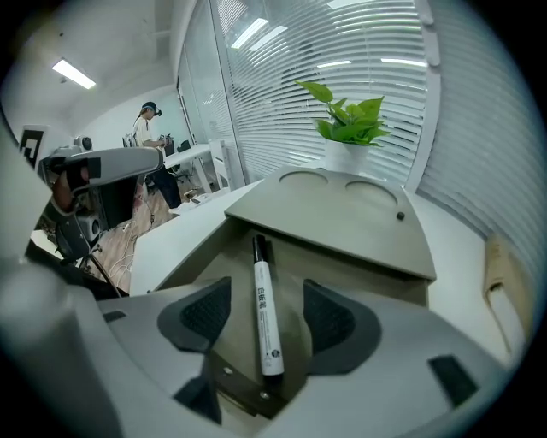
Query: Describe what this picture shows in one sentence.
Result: A wide-angle view past a gripper's jaws shows a black and white marker in an open grey container on a white table, with a potted plant, window blinds and a person standing in an office behind.
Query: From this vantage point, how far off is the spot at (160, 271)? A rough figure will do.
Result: I'd estimate 15 centimeters.
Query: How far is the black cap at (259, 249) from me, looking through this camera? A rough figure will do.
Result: The depth is 15 centimeters.
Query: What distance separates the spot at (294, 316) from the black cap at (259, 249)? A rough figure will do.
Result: It's about 8 centimeters.
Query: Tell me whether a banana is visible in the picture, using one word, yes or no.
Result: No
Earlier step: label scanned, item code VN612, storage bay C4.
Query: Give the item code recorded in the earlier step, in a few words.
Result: VN612
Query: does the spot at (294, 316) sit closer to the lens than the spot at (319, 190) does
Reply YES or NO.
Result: YES.
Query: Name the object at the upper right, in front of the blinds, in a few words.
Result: A potted green plant
